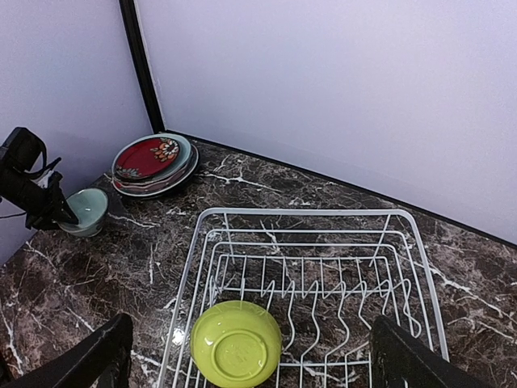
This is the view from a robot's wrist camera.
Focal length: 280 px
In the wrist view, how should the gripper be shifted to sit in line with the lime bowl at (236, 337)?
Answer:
2 cm left; 16 cm down
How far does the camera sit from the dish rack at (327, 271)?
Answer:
43 cm
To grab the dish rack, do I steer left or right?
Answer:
right
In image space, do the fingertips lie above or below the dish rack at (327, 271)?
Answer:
below
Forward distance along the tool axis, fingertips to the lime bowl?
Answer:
11 cm
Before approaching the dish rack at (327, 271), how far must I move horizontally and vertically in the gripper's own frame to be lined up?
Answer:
12 cm right; 21 cm down
